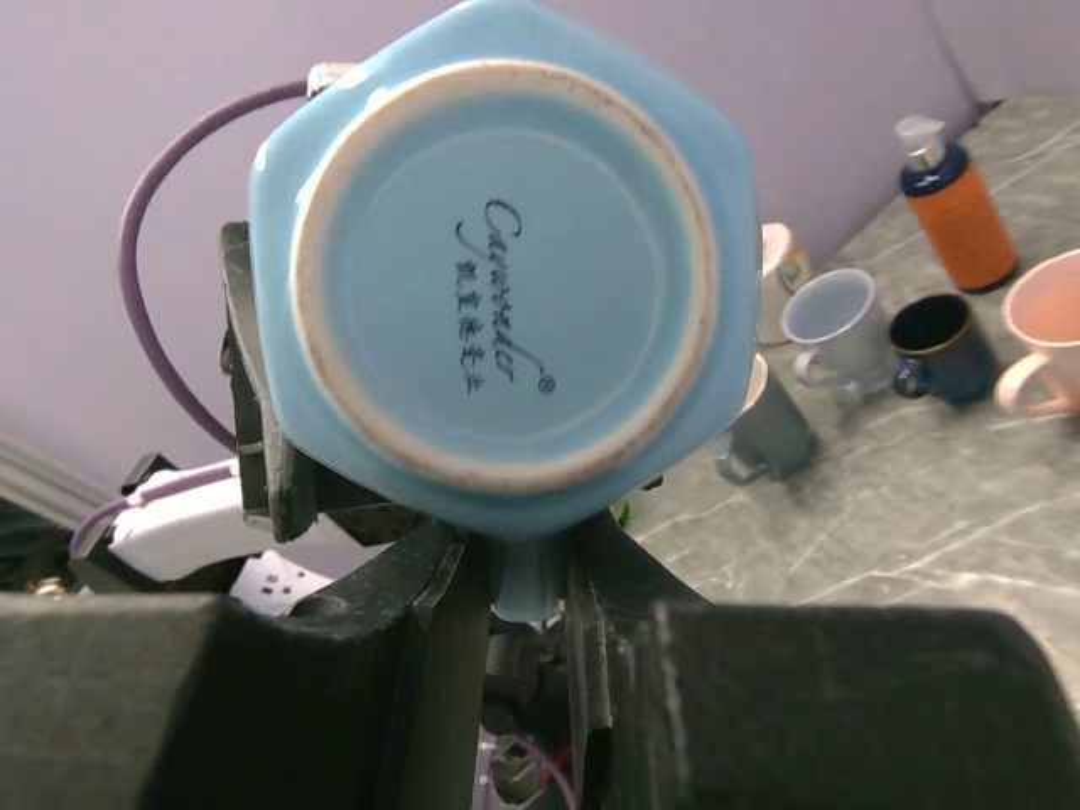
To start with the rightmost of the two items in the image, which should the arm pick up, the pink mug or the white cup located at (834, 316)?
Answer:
The pink mug.
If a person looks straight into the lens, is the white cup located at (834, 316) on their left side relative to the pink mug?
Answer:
No.
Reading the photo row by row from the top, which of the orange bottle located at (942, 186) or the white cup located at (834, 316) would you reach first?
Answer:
The orange bottle.
